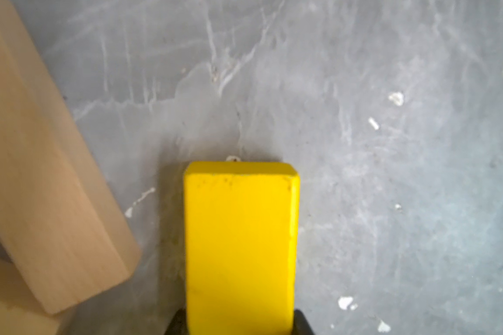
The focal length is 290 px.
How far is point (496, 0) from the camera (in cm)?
8.6
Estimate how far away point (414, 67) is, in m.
0.088
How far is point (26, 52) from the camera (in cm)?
7.4
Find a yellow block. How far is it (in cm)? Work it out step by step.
Location: (240, 198)
Opposite edges: (186, 296), (293, 296)
Size in pixels = 293 − 186 = 107 px
True size ≈ 2.9 cm
Distance = focal length × true size ÷ size in pixels = 290 × 2.9 ÷ 107 = 7.9 cm
